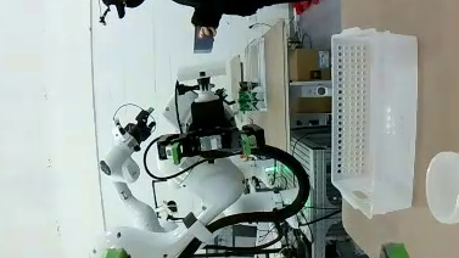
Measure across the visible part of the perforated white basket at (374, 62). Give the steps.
Physical size ≈ 27.4 cm
Edge pixels: (374, 29), (374, 213)
Size in pixels = 213 − 29 = 184 px
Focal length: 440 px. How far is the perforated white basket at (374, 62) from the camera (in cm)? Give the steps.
Depth = focal length × physical size / size in pixels = 440 × 27.4 / 184 = 65.5 cm
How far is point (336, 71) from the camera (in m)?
0.80
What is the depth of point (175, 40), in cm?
422.4
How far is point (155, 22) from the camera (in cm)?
416.6
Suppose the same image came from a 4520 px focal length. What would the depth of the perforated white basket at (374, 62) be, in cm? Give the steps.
Depth = focal length × physical size / size in pixels = 4520 × 27.4 / 184 = 673.1 cm
